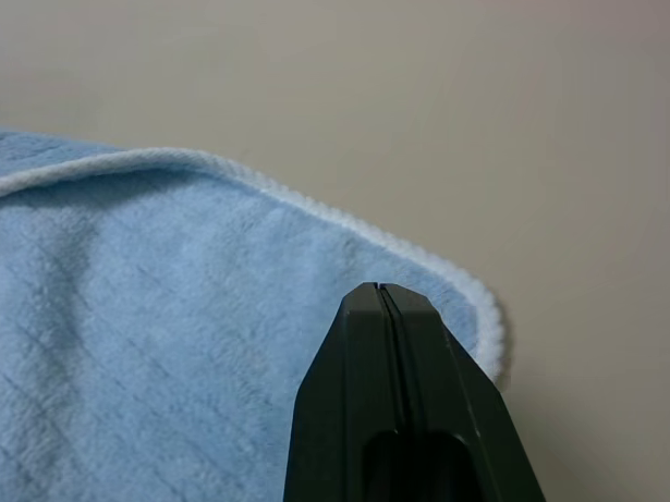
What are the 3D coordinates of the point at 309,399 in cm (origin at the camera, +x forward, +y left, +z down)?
(6.2, 0.4, 2.1)

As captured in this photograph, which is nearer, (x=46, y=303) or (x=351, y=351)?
(x=351, y=351)

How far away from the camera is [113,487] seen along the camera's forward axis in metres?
0.11

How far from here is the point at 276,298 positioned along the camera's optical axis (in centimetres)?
13.8

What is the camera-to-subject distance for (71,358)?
0.13 m

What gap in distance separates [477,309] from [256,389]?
73 millimetres

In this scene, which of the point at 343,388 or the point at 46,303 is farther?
the point at 46,303

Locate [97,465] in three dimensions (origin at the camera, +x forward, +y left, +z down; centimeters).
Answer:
(10.9, 6.1, 5.5)

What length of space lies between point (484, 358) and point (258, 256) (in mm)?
81

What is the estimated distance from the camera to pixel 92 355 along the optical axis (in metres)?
0.13

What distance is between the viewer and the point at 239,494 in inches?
4.07

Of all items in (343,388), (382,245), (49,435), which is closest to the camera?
(343,388)

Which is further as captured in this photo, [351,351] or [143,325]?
[143,325]

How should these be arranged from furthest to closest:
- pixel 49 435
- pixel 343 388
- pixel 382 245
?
pixel 382 245 → pixel 49 435 → pixel 343 388

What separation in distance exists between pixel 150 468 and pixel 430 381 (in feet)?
0.27

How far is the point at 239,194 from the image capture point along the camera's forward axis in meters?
0.17

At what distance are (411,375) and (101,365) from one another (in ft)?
0.33

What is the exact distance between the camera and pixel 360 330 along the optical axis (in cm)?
7.0

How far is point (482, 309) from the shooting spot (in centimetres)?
13.8

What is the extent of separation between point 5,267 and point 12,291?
0.043ft

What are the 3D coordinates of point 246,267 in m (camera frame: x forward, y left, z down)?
(0.147, 0.030, 0.006)

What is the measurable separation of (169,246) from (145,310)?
2.8cm

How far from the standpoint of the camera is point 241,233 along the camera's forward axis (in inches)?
6.26
